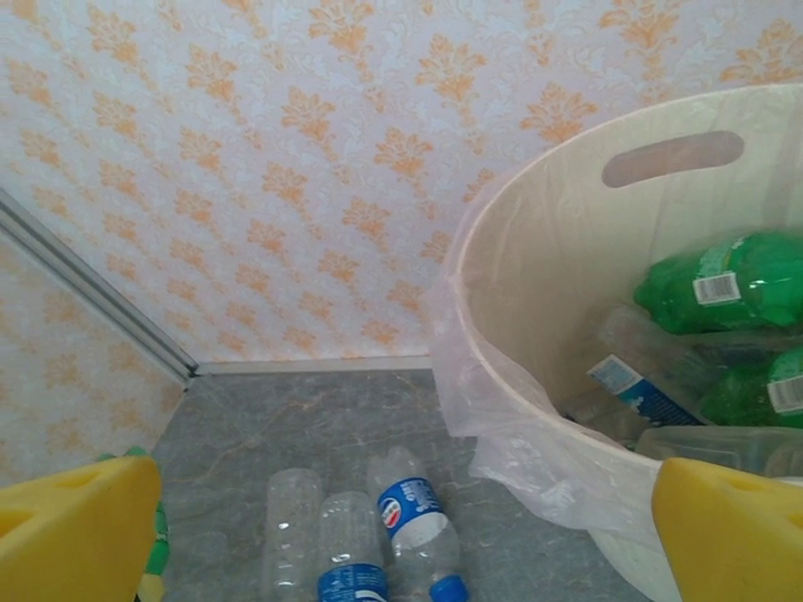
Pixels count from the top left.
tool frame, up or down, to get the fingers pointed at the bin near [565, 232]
down
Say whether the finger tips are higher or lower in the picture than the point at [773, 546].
higher
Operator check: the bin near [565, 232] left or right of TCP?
right
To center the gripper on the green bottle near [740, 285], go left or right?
right
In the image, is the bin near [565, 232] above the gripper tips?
yes
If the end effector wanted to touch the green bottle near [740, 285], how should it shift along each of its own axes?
right by 21.0 cm, down by 5.5 cm, forward by 20.9 cm
